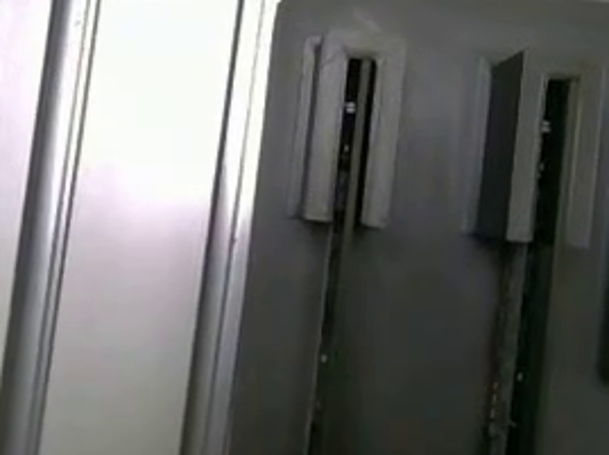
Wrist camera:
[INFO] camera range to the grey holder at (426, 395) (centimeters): 18.4
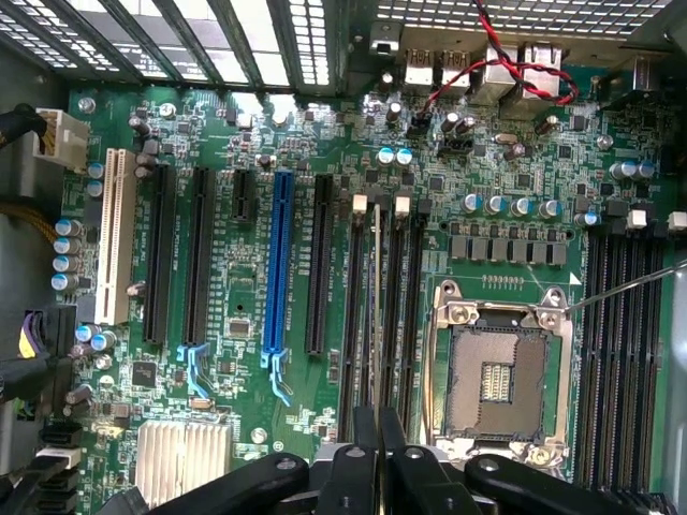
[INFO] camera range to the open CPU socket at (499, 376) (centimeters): 22.0
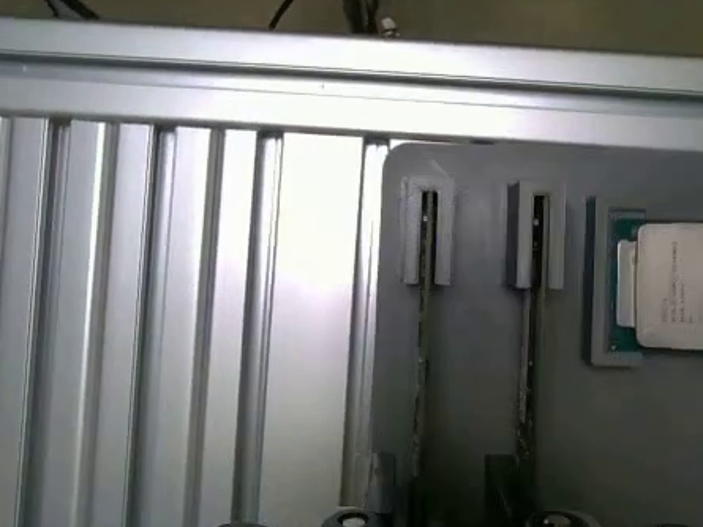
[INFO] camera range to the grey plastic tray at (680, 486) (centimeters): 21.3
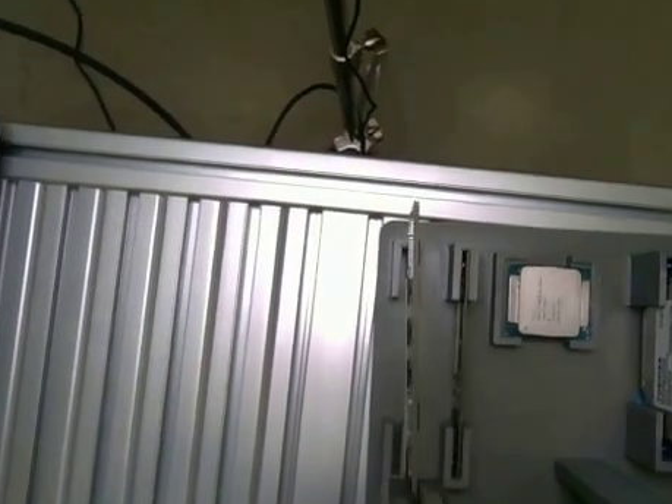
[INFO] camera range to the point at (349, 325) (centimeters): 37.1
